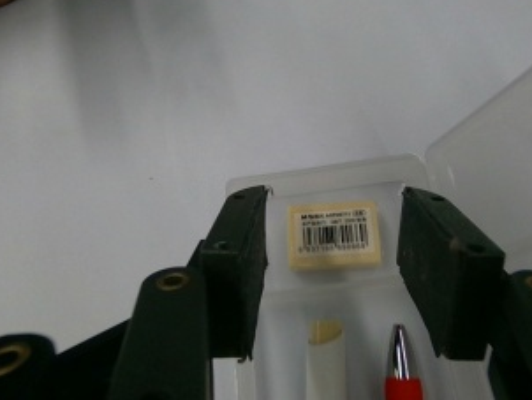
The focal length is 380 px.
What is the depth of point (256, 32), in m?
0.191
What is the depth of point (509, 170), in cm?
11.9
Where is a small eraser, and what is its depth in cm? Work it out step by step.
Location: (333, 228)
Edge pixels: (289, 238), (377, 233)
Apparent size = sqrt((377 - 289)**2 + (238 - 233)**2) = 88 px
True size ~ 3.0 cm
Distance from the camera = focal length * true size / apparent size = 380 * 3.0 / 88 = 13.0 cm
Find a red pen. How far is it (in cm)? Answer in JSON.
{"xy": [399, 370], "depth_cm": 12.0}
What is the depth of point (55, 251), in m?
0.155
